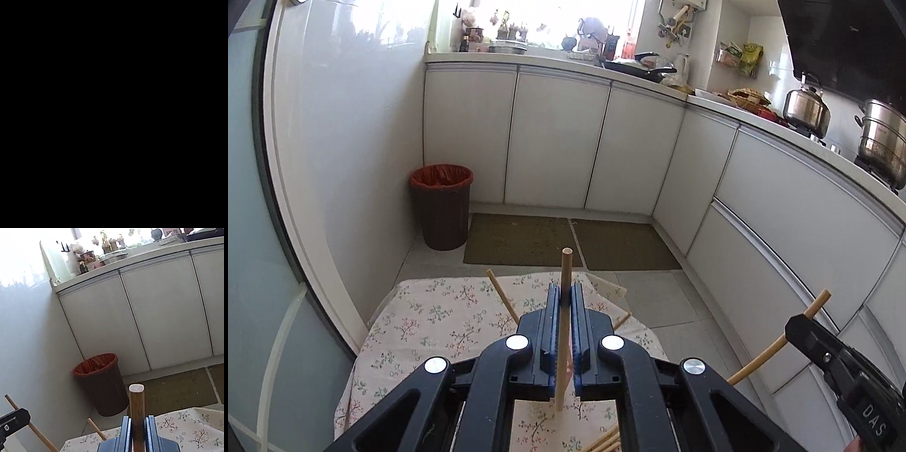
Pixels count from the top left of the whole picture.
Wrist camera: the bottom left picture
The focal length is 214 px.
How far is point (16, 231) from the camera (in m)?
0.797
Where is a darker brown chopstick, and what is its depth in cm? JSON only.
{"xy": [136, 416], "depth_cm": 12.3}
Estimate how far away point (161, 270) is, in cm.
105.2
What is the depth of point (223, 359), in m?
1.294
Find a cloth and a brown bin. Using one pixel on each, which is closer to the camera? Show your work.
Cloth: pixel (212, 443), depth ≈ 50.9 cm
Brown bin: pixel (101, 381), depth ≈ 109.3 cm
Comparison: 50.9 < 109.3
Answer: cloth
